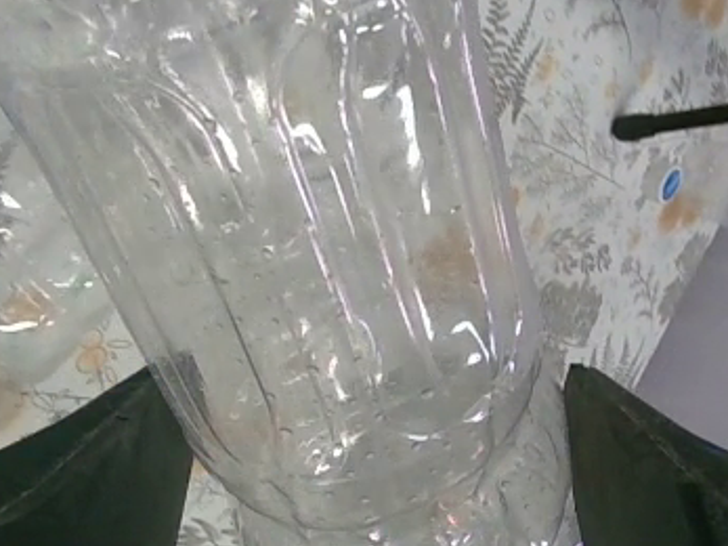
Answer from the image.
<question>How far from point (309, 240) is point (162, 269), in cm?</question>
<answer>approx. 2.2 centimeters</answer>
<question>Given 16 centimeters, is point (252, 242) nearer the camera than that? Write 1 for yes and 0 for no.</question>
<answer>1</answer>
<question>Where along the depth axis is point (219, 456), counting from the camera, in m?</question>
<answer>approx. 0.133 meters</answer>
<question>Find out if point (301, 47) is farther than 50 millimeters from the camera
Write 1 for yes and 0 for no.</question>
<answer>1</answer>
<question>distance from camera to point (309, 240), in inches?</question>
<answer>approx. 4.9 inches</answer>
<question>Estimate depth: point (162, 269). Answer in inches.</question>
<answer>approx. 4.8 inches</answer>
